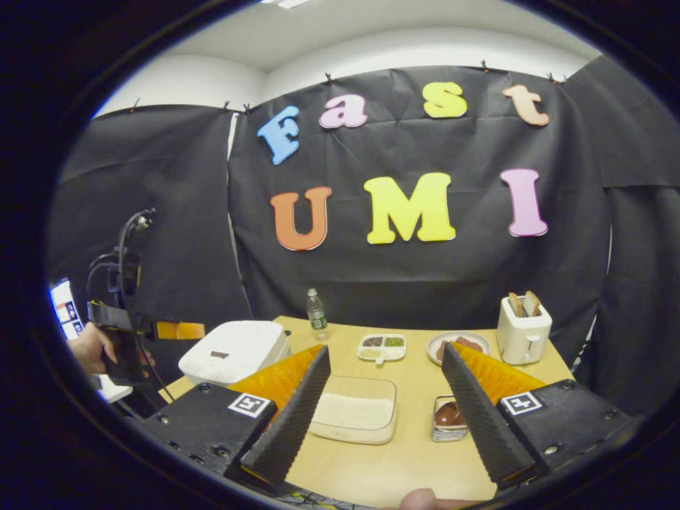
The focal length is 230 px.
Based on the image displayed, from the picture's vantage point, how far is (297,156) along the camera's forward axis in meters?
0.998

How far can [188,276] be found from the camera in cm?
100.3

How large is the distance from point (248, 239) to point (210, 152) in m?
0.604

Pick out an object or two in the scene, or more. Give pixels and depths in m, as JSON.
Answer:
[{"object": "chopstick holder", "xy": [450, 418], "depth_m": 0.271}]

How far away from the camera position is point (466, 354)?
107 millimetres

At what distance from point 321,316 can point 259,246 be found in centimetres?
54.9

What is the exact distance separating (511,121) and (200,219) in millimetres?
1590

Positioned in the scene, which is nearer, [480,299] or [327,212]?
[480,299]

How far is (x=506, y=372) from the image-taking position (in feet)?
0.251

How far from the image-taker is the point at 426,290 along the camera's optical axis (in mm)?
848

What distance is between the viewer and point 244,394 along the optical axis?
73 millimetres

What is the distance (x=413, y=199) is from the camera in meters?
0.868

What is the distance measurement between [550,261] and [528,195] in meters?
0.322

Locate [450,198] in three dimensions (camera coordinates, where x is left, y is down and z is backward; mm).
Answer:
(-432, -261, -805)

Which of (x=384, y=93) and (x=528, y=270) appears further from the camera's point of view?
(x=384, y=93)

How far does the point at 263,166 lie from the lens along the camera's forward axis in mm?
1038

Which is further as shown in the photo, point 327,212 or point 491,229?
point 327,212

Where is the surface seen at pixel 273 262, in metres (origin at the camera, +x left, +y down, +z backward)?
(0.335, 0.040, -1.098)
